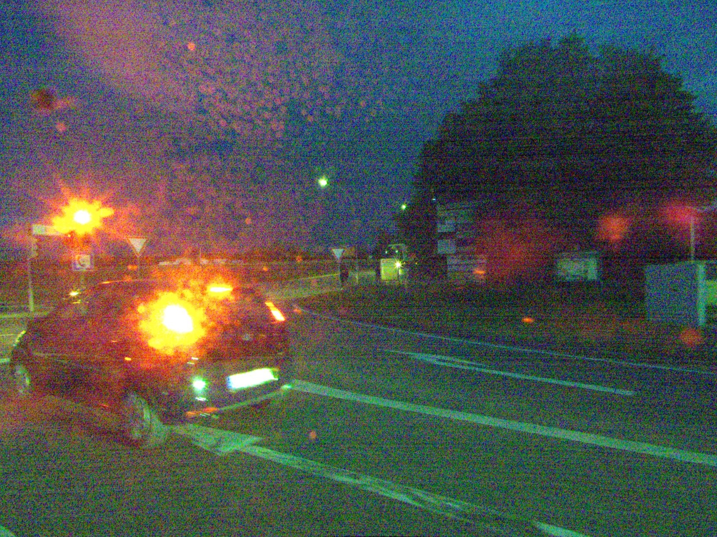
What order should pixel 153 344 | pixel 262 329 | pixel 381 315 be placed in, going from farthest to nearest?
pixel 381 315
pixel 262 329
pixel 153 344

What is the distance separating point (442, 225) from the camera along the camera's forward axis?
90.1ft

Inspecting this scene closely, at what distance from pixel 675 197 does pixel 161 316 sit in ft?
77.3

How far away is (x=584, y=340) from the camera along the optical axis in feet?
30.9

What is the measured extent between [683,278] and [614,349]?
541 centimetres

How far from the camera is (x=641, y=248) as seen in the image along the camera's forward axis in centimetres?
2104

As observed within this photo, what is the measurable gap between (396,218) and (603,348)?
22.0 meters

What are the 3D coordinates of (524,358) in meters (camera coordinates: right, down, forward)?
(3.12, 1.62, 8.10)

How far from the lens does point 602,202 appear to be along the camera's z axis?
21.7m

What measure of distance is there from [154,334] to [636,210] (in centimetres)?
1957

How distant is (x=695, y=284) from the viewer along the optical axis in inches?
453

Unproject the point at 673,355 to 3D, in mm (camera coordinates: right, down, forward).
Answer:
(5660, 1495, 7636)

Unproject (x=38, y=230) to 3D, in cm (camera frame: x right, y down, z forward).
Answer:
(-1406, -160, 2006)

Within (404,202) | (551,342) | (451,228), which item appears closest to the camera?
(551,342)

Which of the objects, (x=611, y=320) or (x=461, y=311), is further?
(x=461, y=311)

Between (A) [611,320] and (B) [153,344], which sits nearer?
(B) [153,344]

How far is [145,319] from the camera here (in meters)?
4.12

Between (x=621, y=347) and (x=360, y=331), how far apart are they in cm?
627

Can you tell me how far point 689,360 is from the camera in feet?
23.5

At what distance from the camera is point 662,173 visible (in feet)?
57.1

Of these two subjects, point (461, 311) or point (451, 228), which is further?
point (451, 228)

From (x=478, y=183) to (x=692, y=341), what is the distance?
17.7 metres

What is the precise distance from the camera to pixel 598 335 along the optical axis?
32.3ft
